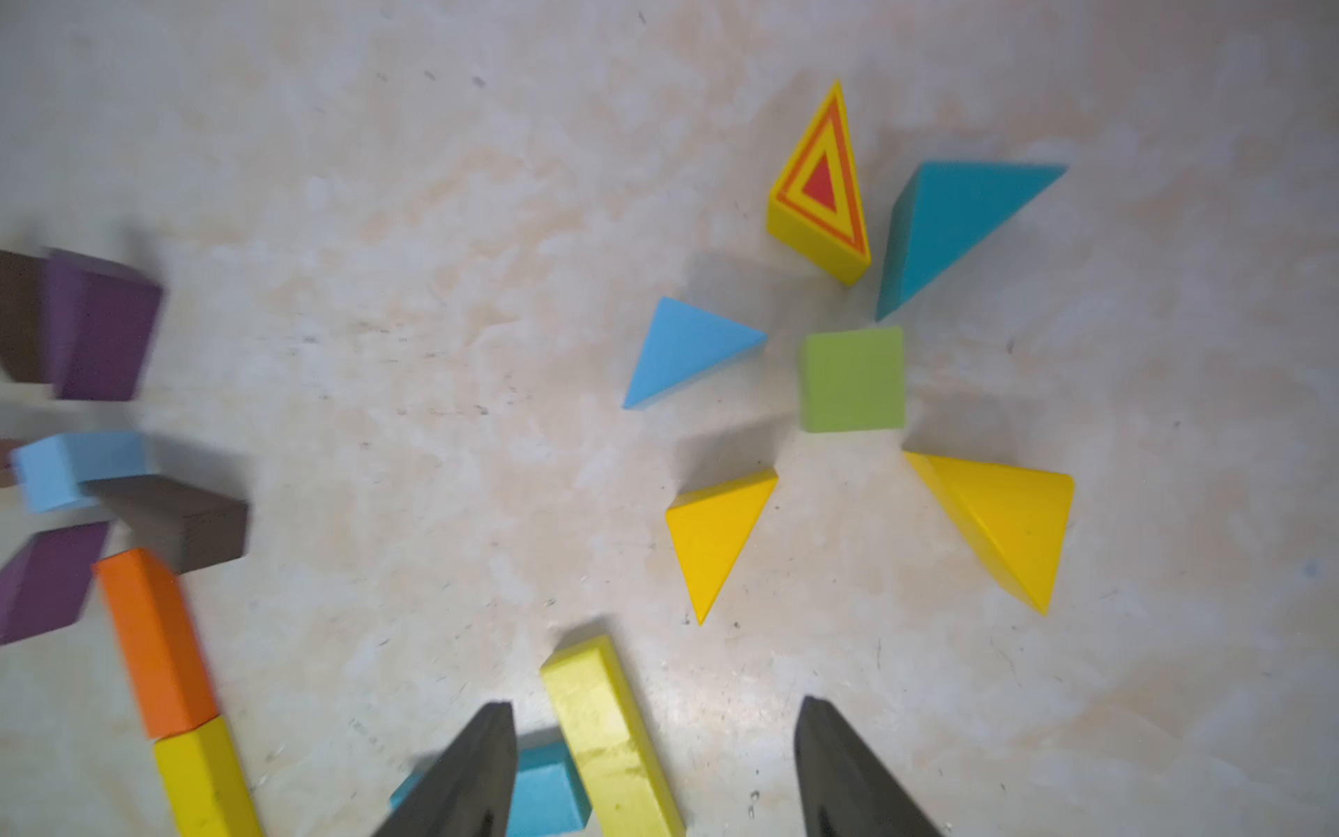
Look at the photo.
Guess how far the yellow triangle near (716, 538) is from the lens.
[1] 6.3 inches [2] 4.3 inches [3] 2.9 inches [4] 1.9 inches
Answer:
[1]
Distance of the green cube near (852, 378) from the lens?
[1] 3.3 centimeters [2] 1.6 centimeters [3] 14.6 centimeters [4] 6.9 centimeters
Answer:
[3]
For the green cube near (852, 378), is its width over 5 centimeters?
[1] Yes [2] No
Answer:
[2]
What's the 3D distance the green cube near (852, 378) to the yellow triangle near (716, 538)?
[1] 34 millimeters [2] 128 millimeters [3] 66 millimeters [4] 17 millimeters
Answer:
[3]
